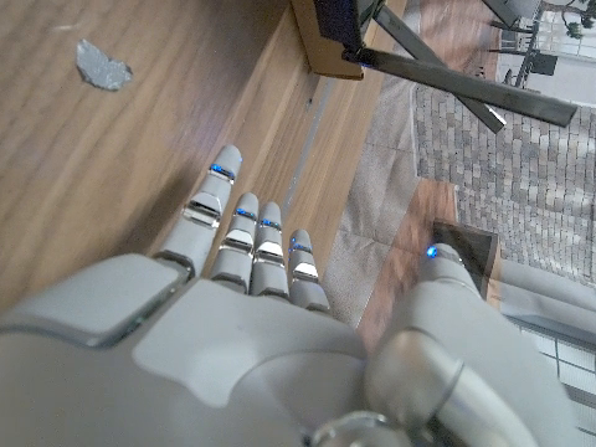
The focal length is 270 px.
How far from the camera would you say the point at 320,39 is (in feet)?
0.91

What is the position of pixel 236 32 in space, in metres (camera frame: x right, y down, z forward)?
(-0.042, -0.124, 0.204)

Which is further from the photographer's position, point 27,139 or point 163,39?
point 163,39

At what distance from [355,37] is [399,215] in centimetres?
45.9

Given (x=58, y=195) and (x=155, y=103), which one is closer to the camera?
(x=58, y=195)

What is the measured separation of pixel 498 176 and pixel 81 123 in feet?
2.22

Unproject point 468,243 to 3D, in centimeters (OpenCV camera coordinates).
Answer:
(34.0, 3.8, 51.0)

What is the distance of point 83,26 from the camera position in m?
0.13

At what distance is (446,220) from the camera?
54.0 cm

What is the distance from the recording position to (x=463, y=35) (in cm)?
71.4

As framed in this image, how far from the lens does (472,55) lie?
27.30 inches

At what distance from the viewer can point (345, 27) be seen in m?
0.16

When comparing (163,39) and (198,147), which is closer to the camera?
(163,39)

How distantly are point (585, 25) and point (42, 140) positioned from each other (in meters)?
1.09

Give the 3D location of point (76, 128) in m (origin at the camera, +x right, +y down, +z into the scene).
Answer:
(-0.095, -0.038, 0.132)

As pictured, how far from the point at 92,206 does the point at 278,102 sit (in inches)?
7.12

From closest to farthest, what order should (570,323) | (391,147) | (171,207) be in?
(171,207), (570,323), (391,147)

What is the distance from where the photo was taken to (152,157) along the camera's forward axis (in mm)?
166

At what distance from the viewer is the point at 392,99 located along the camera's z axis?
2.283ft

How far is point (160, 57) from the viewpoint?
0.16m

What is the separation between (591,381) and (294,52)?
629 millimetres

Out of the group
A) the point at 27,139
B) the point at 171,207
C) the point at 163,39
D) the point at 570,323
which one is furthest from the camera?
the point at 570,323

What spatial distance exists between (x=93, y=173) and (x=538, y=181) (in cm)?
71.7
